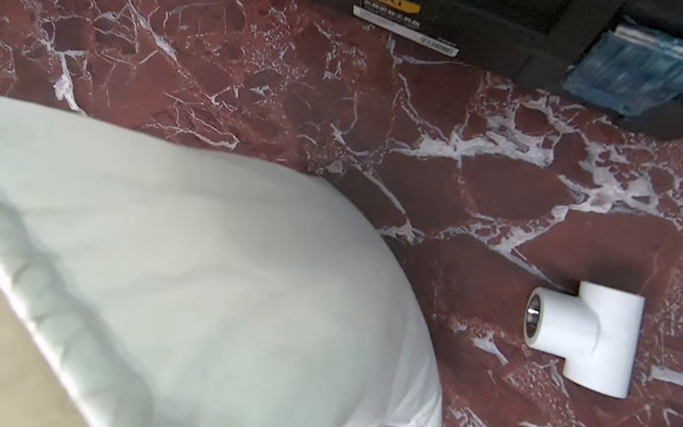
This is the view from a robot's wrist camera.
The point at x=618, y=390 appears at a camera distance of 370 mm.
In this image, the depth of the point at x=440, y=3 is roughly 315 mm.
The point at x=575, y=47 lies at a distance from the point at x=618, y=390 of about 204 mm.
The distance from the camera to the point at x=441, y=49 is 403 mm.
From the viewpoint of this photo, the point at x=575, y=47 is 296 mm away.
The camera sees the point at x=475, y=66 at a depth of 415 mm.
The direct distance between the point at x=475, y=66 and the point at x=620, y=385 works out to 222 mm.
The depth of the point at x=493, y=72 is 415 mm.
